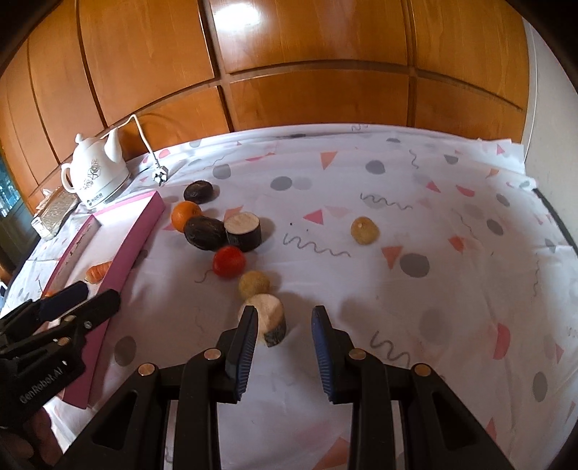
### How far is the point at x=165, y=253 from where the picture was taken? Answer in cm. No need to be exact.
23 cm

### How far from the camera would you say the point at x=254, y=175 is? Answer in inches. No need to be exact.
13 in

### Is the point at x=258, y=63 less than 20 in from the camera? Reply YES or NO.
YES

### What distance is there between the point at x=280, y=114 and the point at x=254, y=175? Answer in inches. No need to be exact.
7 in

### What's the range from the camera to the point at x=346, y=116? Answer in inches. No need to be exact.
15 in

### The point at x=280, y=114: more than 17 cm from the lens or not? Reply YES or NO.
YES

